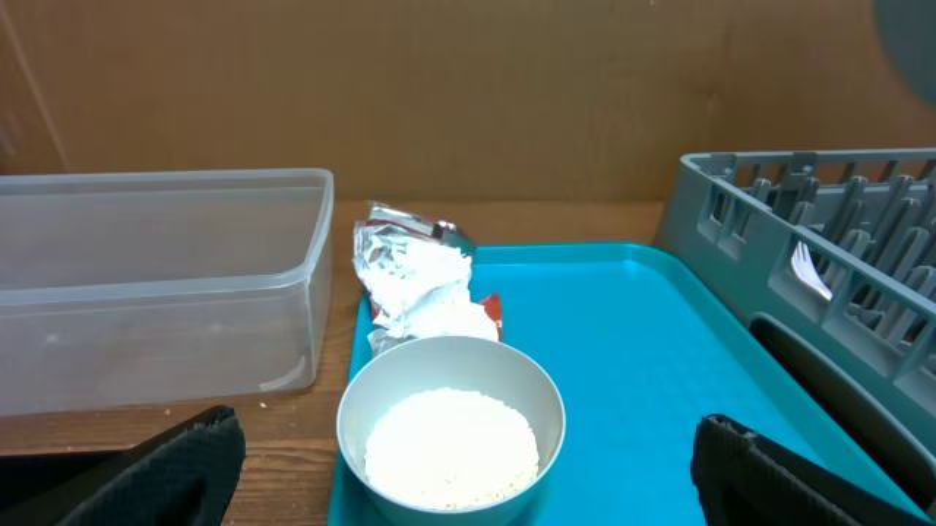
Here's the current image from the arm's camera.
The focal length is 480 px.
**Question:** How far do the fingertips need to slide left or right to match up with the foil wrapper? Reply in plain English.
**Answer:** The side-to-side move that centers the gripper on the foil wrapper is 4.6 centimetres to the left.

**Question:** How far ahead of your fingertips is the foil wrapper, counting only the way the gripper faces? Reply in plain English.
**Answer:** Measured along the approach axis, the fingertips are short of the foil wrapper by 28.4 centimetres.

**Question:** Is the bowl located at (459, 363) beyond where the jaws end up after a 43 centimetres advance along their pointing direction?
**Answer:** no

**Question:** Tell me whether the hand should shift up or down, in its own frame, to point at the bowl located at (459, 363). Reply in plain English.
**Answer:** To aim directly at the bowl located at (459, 363), the end effector must shift, in its own frame, down.

